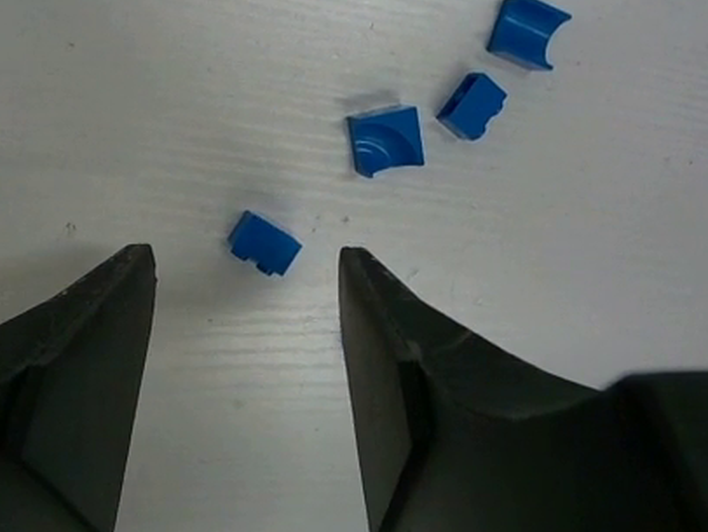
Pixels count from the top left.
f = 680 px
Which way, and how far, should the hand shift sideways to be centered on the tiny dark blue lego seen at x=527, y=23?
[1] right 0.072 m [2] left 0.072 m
[1]
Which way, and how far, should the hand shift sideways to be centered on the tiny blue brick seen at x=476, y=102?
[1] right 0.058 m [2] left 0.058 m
[1]
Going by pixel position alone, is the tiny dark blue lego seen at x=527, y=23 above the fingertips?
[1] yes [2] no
[1]
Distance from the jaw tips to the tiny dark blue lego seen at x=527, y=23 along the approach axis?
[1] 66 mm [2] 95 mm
[1]
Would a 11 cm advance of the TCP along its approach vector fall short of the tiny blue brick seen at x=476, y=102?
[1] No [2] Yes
[1]
